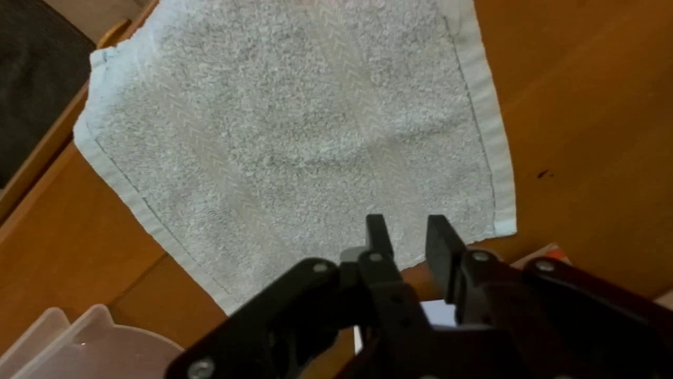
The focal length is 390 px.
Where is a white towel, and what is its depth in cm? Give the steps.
Pixel: (315, 142)
Endpoints: (104, 179), (492, 83)
Span in pixels = √((492 - 104)² + (179 - 83)²) = 400 px
Actual span ≈ 24.1 cm
Depth = focal length × actual span / span in pixels = 390 × 24.1 / 400 = 23.5 cm
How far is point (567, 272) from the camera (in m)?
0.12
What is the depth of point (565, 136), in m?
0.24
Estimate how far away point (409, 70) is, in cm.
21.5
